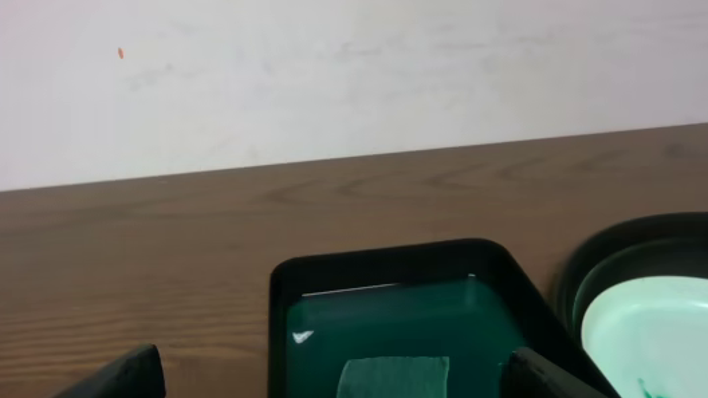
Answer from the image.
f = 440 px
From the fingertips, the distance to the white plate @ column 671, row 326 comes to 32.4 cm.
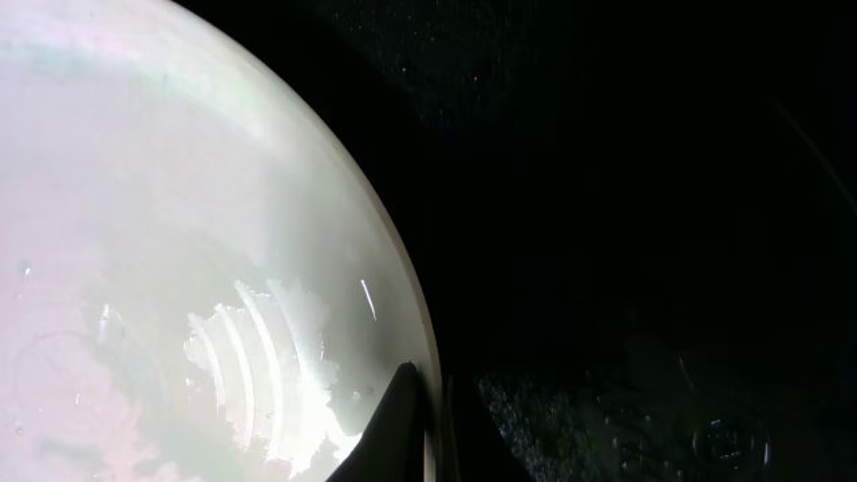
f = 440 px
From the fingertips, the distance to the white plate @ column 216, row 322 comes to 5.2 cm.
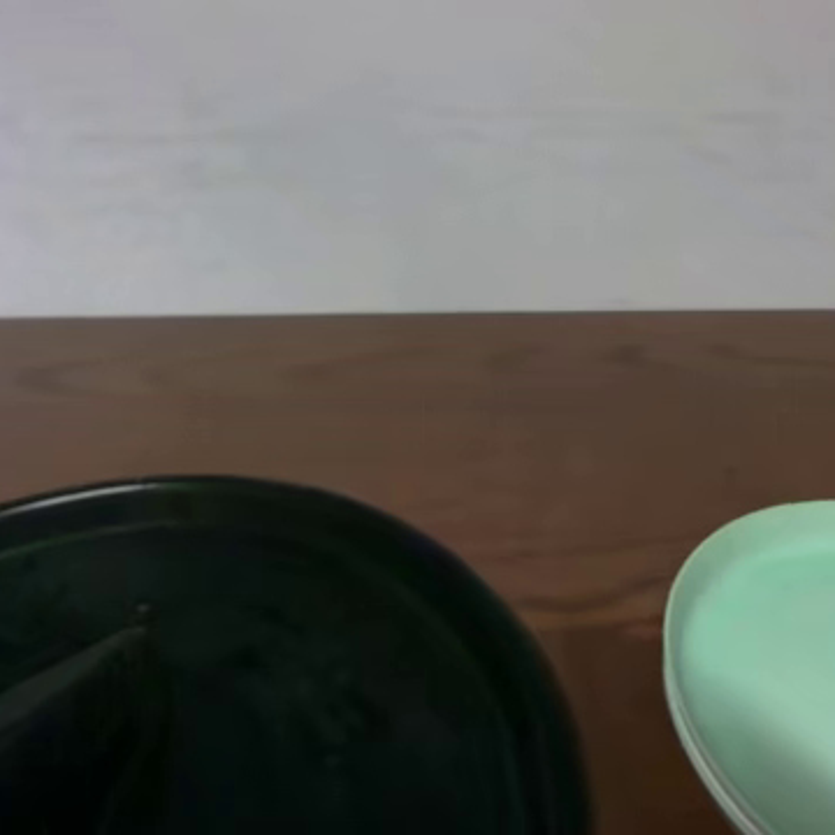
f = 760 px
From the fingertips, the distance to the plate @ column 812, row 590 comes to 24.7 cm.
